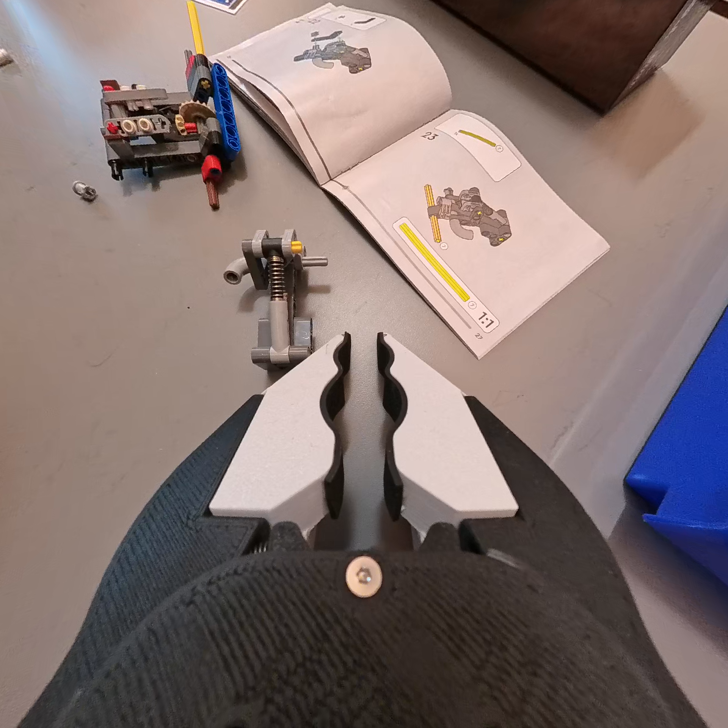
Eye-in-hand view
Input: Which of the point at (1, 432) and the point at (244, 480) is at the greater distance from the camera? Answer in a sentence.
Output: Of the two, the point at (1, 432) and the point at (244, 480), the farther is the point at (1, 432).
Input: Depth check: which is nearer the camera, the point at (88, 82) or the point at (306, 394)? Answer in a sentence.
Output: The nearer to the camera, of the point at (88, 82) and the point at (306, 394), is the point at (306, 394).
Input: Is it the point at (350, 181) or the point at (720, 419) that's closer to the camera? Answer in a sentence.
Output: In the comparison between the point at (350, 181) and the point at (720, 419), the closer to the camera is the point at (720, 419).
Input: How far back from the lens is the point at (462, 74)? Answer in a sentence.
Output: The depth of the point at (462, 74) is 20.7cm.
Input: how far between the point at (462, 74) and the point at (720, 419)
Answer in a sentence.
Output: Taking depth into account, the point at (462, 74) and the point at (720, 419) are 24.5cm apart.
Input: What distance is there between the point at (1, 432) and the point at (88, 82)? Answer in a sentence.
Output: The segment joining the point at (1, 432) and the point at (88, 82) has a length of 22.5cm.
